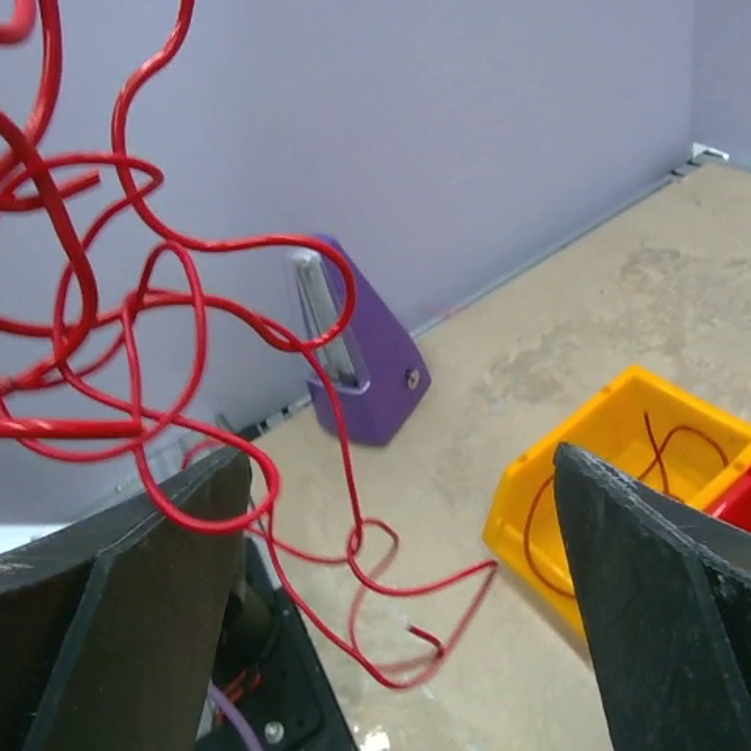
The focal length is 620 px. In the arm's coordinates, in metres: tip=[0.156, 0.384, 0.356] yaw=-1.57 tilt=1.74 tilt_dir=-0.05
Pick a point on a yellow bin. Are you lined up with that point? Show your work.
Yellow bin: at (639, 415)
Where the gripper would land if lowered vertically: below the image
Gap right in the image ≈ 0.105 m
Gap up in the image ≈ 0.257 m
Image right, in the arm's axes = (cos(yaw), sin(yaw)) = (cos(-1.57), sin(-1.57)) = (0.001, -1.000)
Image up, in the arm's axes = (-sin(yaw), cos(yaw)) = (1.000, 0.001)
Move = gap right × image right + gap up × image up = 0.105 × (0.001, -1.000) + 0.257 × (1.000, 0.001) = (0.257, -0.105) m
Target = tip + move = (0.156, 0.384) + (0.257, -0.105) = (0.413, 0.279) m
Length of the move = √(0.257² + (-0.105)²) = 0.278 m
Lined up (within 0.02 m)? 0.278 ≥ 0.02, so no
